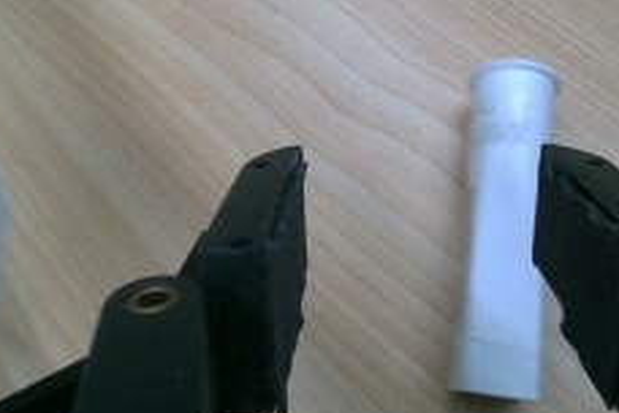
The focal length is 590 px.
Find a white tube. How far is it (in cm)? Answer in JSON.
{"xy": [503, 243], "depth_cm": 14.9}
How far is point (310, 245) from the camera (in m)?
0.167
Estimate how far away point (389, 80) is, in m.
0.190
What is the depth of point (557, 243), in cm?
8.9
